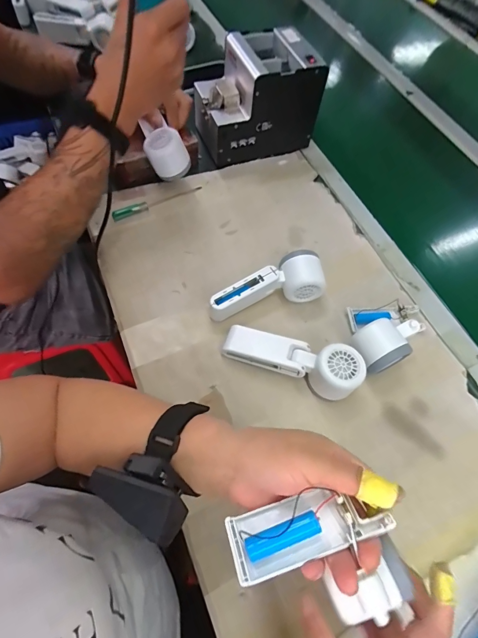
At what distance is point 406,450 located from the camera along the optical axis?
0.40 metres

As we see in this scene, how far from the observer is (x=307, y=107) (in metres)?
0.55

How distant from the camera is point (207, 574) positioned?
1.100 feet

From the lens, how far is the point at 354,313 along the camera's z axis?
1.573 feet

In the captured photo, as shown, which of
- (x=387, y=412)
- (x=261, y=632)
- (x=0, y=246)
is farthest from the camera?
(x=387, y=412)

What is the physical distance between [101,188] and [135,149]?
19.0 centimetres

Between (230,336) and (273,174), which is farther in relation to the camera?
(273,174)

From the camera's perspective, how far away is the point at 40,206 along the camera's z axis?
374mm

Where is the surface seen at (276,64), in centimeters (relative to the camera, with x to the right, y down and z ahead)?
(5.7, -38.9, 52.7)

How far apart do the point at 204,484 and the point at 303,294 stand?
287 mm

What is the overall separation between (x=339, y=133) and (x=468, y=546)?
2.23 metres

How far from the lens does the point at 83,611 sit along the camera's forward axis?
218mm

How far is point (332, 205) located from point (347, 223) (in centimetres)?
4.0

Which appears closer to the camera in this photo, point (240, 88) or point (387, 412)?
point (387, 412)

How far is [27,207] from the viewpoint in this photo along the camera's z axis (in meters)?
0.37

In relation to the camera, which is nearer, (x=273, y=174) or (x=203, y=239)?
(x=203, y=239)

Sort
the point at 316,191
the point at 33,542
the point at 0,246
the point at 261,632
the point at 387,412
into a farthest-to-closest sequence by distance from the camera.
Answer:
the point at 316,191 → the point at 387,412 → the point at 0,246 → the point at 261,632 → the point at 33,542

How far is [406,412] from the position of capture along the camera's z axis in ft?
1.39

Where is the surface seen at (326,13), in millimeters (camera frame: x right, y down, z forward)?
(287, -1002, 1134)

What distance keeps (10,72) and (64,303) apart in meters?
0.40

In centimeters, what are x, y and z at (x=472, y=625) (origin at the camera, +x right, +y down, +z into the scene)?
(22.1, 28.9, 32.6)

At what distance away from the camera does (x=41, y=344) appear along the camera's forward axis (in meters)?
0.65

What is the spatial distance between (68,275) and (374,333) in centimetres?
50.0
